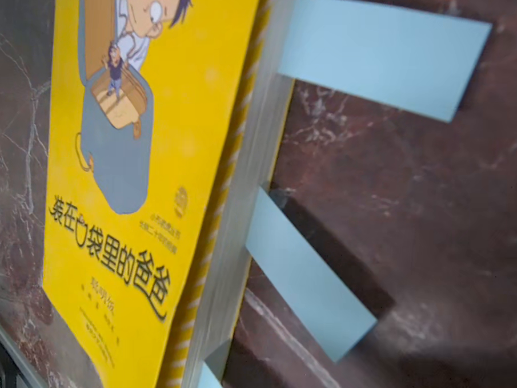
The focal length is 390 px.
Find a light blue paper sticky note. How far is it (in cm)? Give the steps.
Location: (390, 55)
Edges: (289, 27), (472, 73)
Apparent span = √((472 − 289)² + (73 − 27)²) = 189 px
Real span ≈ 4.7 cm
Distance = focal length × real span / apparent span = 390 × 4.7 / 189 = 9.7 cm
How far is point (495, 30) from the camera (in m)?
0.08
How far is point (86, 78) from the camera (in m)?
0.17
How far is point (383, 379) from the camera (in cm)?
10.7
